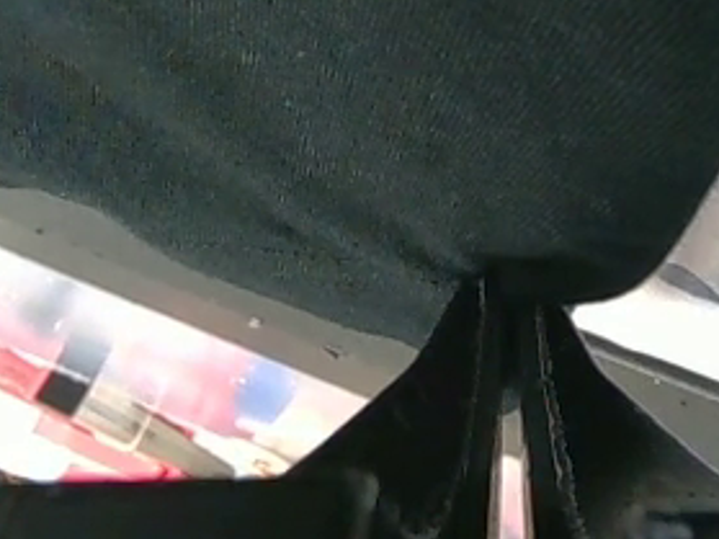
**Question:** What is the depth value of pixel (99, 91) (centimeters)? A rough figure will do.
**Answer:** 13 centimeters

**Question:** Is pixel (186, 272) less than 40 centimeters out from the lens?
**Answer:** yes

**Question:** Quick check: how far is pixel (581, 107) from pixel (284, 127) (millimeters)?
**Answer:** 40 millimeters

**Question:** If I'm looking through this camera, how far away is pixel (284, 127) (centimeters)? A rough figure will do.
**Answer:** 12 centimeters

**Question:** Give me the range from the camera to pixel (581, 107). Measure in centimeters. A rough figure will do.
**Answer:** 9 centimeters

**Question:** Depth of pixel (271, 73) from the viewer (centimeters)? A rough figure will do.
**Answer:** 11 centimeters

